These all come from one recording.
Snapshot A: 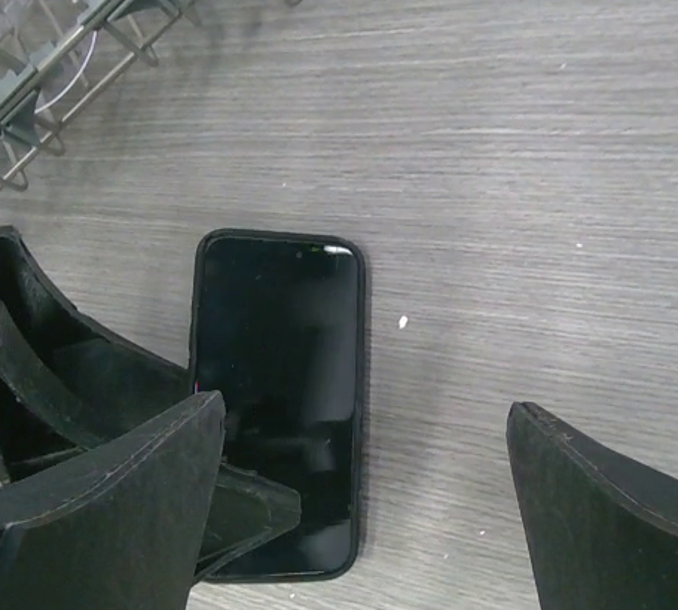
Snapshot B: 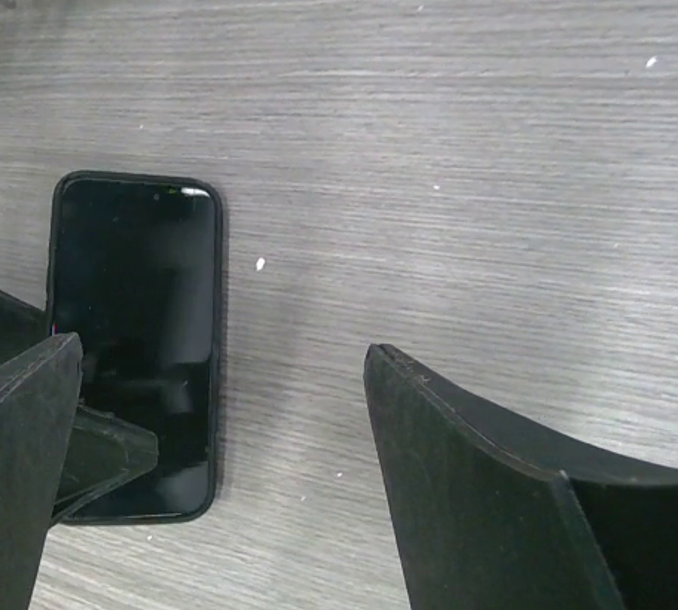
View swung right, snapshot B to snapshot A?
No.
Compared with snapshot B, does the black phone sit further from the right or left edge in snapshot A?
Left.
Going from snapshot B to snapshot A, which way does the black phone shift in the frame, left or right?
Right.
